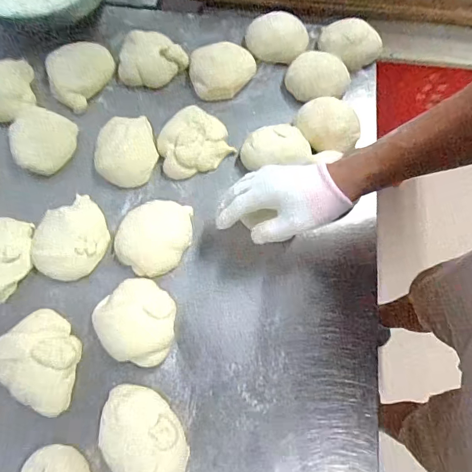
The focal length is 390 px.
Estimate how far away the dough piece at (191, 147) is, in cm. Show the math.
Edge pixels: (162, 167), (228, 133)
True size ≈ 11.6 cm
Apparent size = √((228 - 162)² + (167 - 133)²) = 74 px
Distance from the camera = focal length · true size / apparent size = 390 · 11.6 / 74 = 61.1 cm
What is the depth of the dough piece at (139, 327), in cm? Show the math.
Edge pixels: (138, 277), (138, 366)
True size ≈ 11.6 cm
Apparent size = 366 - 277 = 89 px
Distance from the camera = focal length · true size / apparent size = 390 · 11.6 / 89 = 50.8 cm
